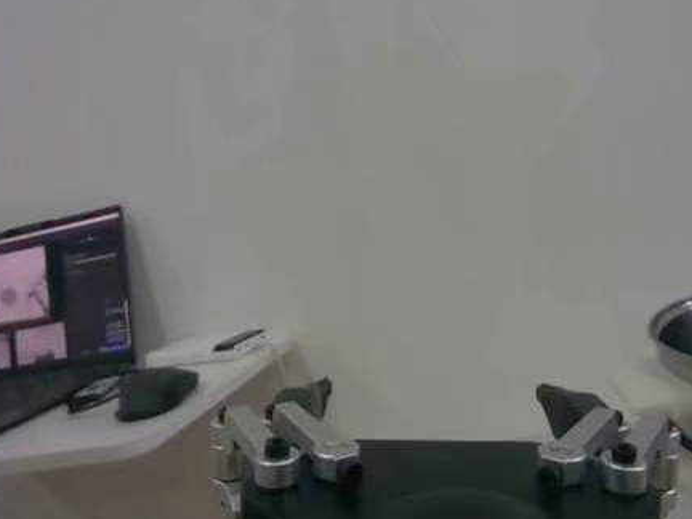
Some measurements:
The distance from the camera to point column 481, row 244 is 28.8 in.
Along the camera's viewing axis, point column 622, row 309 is 26.6 in out.
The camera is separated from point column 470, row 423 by 29.7 in.
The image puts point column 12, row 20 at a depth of 37.4 in.
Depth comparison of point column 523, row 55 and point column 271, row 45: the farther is point column 271, row 45.
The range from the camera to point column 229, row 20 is 32.6 in.
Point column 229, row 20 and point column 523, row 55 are 17.5 in apart.
